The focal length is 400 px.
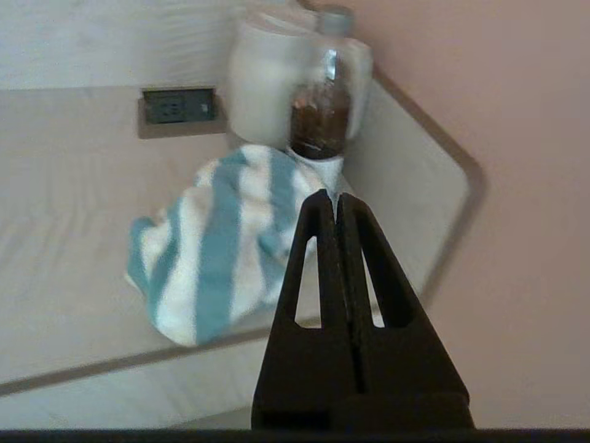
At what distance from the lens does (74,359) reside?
1.092 feet

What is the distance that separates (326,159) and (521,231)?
195 mm

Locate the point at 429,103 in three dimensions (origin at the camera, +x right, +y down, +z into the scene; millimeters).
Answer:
(130, -114, 377)

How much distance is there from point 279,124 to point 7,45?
0.45 metres

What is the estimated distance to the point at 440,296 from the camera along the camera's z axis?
0.41 metres

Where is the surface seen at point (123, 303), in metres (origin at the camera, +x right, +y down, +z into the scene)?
(-0.160, 0.077, 0.375)

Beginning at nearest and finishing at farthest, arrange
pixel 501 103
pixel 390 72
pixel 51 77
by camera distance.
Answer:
pixel 501 103 < pixel 390 72 < pixel 51 77

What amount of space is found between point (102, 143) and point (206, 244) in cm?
32.7

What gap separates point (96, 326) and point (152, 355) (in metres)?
0.06

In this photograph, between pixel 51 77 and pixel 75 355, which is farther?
pixel 51 77

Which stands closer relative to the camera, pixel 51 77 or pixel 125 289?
pixel 125 289

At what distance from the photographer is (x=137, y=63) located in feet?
2.10

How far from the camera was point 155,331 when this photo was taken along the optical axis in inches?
14.05

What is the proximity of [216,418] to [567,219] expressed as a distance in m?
0.41

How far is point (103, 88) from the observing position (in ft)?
2.11

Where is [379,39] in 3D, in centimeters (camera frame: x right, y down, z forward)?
(9.5, -20.5, 44.1)

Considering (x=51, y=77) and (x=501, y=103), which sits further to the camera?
(x=51, y=77)

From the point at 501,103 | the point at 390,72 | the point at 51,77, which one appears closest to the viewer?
the point at 501,103

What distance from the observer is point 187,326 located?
0.32 m

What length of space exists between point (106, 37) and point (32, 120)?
0.17 m

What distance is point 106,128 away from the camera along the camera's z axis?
57.3 centimetres

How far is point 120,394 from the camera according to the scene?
369 mm

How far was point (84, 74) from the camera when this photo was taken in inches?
24.82
